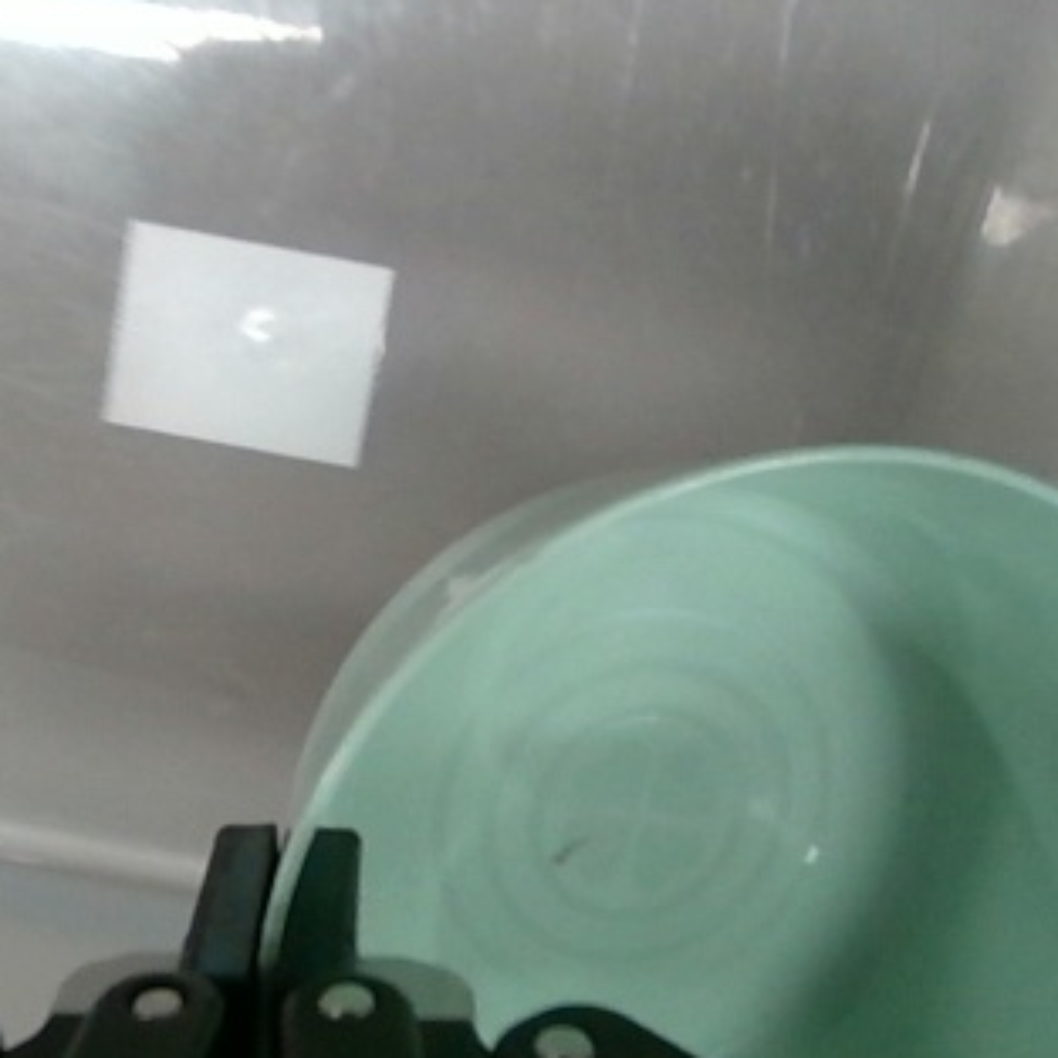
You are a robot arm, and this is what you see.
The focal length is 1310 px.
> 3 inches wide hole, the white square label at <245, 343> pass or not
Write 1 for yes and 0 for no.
1
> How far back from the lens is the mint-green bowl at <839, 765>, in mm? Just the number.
182
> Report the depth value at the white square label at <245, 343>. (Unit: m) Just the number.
0.229
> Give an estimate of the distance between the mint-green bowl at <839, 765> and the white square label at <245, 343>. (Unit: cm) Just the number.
11.7
